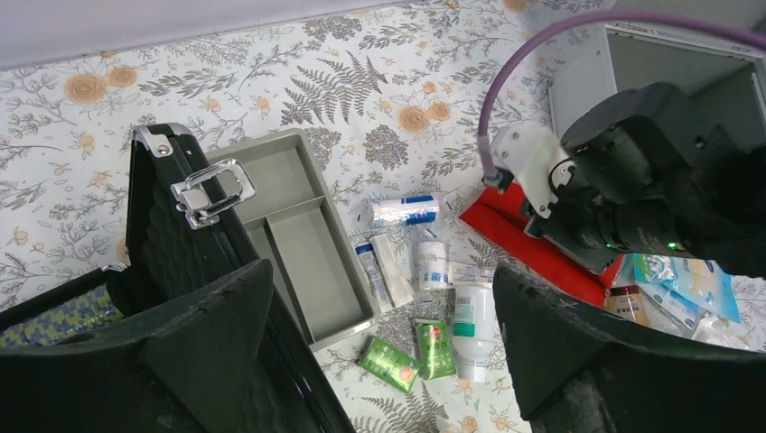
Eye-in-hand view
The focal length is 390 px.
fingertips → the packet near column 432, row 333 (mm) ... 298
gap fingertips the grey tray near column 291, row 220 (mm) ... 315
claw tip to the soft red pouch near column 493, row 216 distance (mm) ... 342
